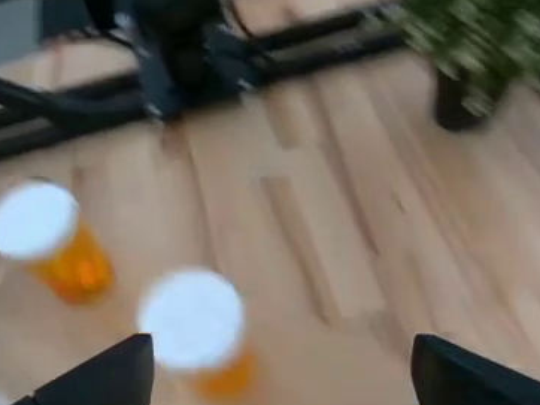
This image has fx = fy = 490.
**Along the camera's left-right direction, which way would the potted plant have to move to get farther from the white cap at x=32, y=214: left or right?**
right

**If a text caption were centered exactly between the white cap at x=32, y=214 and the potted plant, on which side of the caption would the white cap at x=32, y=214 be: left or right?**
left

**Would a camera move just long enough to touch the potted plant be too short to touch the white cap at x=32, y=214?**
no

